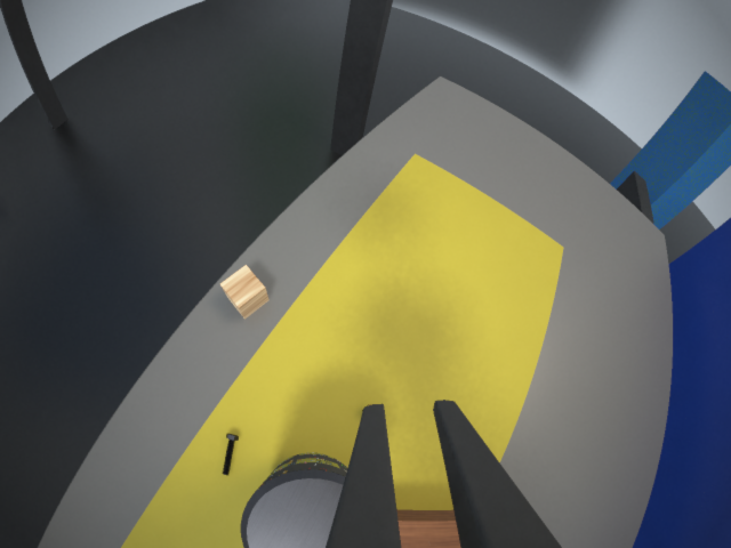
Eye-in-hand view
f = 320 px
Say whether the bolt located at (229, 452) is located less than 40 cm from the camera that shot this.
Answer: yes
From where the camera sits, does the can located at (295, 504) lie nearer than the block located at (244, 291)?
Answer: yes
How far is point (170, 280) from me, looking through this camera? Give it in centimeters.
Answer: ~117.6 cm
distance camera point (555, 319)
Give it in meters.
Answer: ~0.326 m
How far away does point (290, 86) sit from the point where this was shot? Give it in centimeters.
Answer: ~193.7 cm
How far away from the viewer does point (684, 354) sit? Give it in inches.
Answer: ~14.5 in
